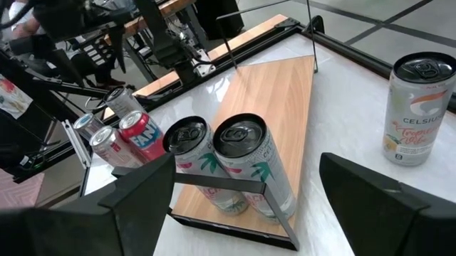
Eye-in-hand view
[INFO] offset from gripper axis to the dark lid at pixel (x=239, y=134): 2 millimeters to the right and 29 millimeters down
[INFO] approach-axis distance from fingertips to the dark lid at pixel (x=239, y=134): 107 millimeters
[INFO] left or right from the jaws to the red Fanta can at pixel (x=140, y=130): Left
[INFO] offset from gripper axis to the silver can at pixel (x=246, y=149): 7 millimeters to the right and 35 millimeters down
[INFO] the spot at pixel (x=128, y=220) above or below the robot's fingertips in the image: Below
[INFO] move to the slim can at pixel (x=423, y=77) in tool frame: 199 millimeters to the right, 19 millimeters up and 149 millimeters forward
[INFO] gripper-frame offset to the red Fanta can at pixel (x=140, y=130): 194 millimeters to the left, 122 millimeters down and 354 millimeters forward
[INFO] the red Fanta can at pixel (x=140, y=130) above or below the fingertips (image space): Above
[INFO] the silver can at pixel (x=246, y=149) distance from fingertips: 96 millimeters
